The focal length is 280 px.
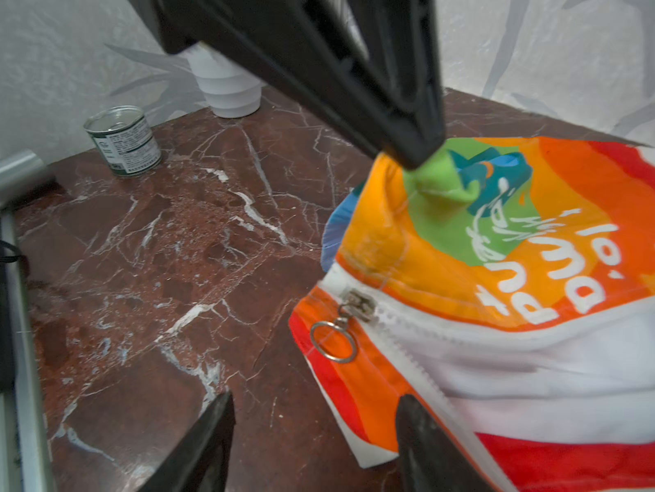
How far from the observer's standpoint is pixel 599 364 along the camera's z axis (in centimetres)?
16.1

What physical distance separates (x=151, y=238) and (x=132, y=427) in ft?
0.60

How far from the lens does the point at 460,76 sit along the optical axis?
0.58 m

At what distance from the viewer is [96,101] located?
0.46m

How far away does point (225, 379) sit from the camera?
206 millimetres

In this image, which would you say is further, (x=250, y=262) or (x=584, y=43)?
(x=584, y=43)

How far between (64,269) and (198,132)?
0.930ft

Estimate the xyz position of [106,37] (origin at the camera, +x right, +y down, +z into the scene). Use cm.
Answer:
(-36.3, -32.0, 43.5)

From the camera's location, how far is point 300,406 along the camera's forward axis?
194 mm

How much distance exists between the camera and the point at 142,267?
0.28 m

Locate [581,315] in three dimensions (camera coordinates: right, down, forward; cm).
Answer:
(14.5, 3.7, 16.7)

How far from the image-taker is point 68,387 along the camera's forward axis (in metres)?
0.20

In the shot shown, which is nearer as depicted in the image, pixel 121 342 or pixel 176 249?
pixel 121 342

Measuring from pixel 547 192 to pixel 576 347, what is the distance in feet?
0.40

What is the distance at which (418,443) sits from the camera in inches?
2.96

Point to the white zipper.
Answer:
(404, 358)

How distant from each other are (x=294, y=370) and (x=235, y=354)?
0.164ft

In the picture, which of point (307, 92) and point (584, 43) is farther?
point (584, 43)
